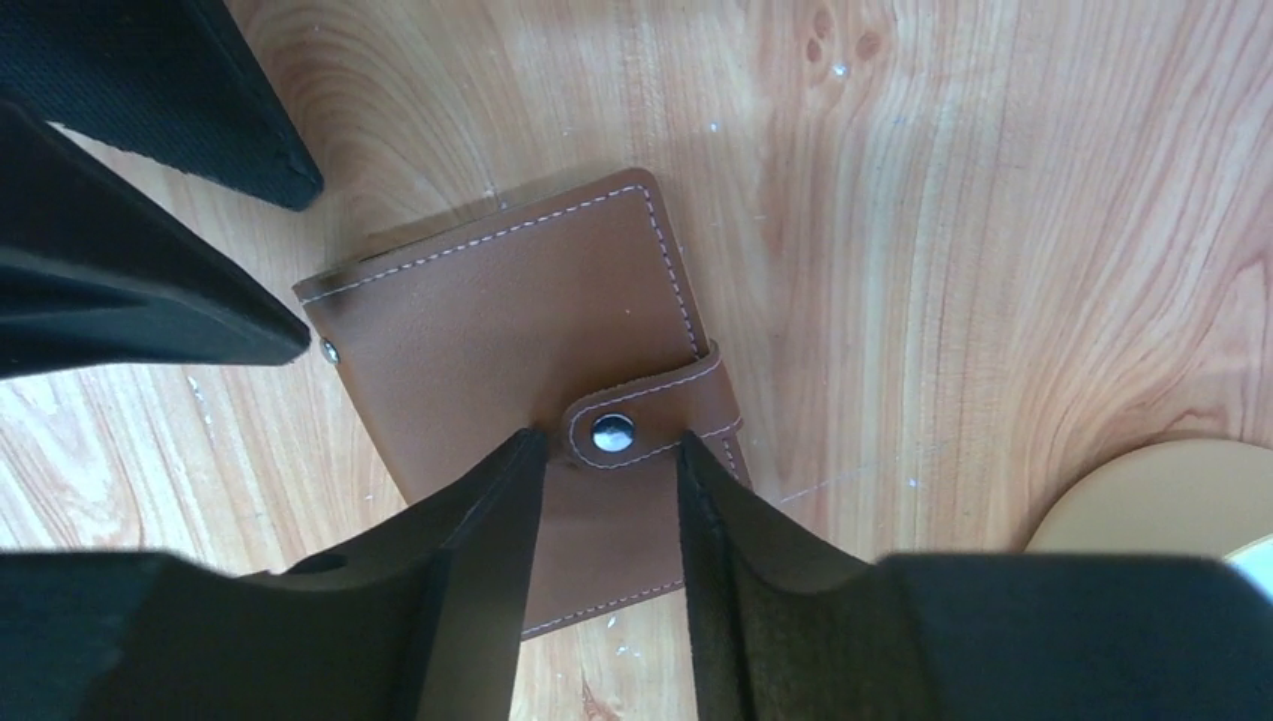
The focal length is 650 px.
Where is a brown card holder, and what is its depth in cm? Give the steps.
Pixel: (518, 323)
Edge pixels: (391, 471), (717, 350)
Apparent size = √((717 - 391)² + (471 - 350)²) = 348 px
Real size ≈ 8.3 cm
Depth = focal length × real size / apparent size = 650 × 8.3 / 348 = 15.5 cm
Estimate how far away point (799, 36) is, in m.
0.132
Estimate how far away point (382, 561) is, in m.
0.072
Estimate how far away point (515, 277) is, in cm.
13.9
